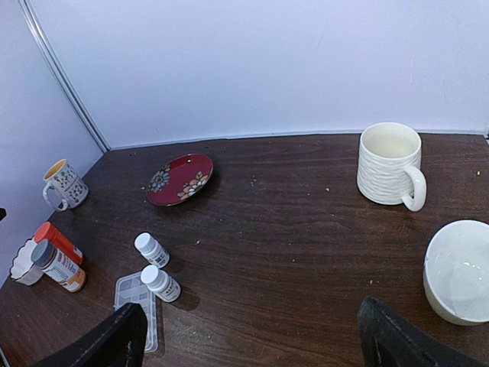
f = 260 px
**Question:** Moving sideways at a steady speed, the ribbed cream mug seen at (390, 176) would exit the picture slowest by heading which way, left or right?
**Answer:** left

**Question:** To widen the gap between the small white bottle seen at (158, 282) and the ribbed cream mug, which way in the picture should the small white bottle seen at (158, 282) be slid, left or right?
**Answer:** left

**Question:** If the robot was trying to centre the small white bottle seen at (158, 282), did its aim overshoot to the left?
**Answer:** no

